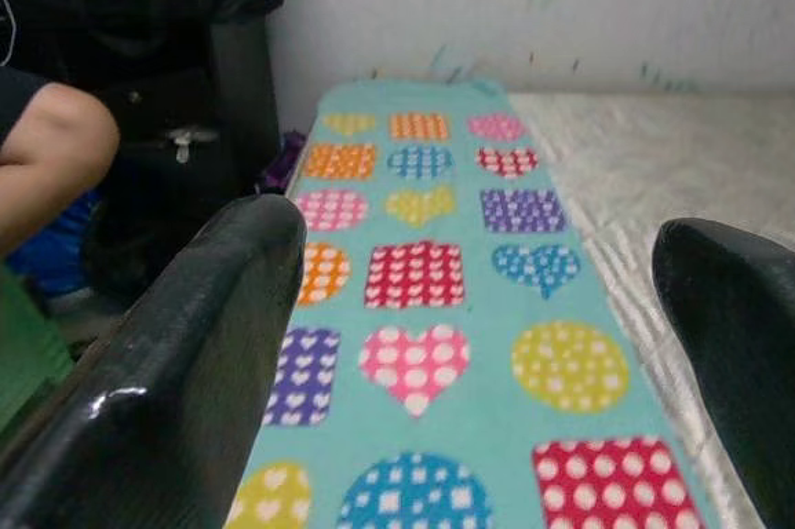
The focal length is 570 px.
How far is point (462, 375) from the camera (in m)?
0.610
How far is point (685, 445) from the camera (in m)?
0.543
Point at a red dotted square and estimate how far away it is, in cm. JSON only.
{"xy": [611, 484], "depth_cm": 50.3}
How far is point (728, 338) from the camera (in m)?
0.080
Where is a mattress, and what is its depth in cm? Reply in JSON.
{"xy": [786, 170], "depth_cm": 108.2}
